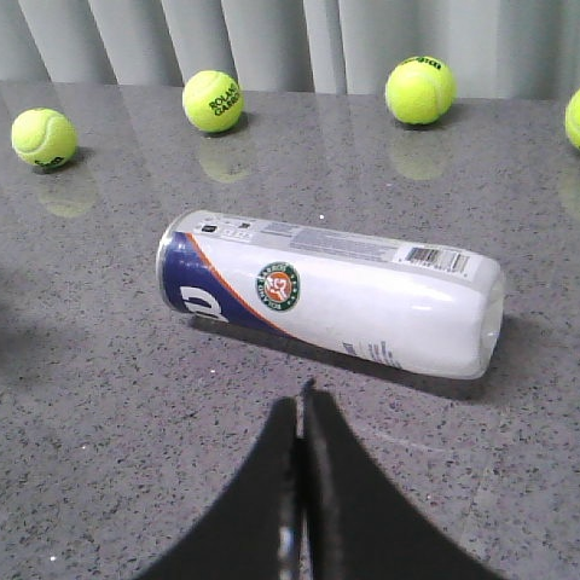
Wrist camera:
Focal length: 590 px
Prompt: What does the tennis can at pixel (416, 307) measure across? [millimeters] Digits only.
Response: 69

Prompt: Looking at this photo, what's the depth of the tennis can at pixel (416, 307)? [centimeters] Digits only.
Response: 30.5

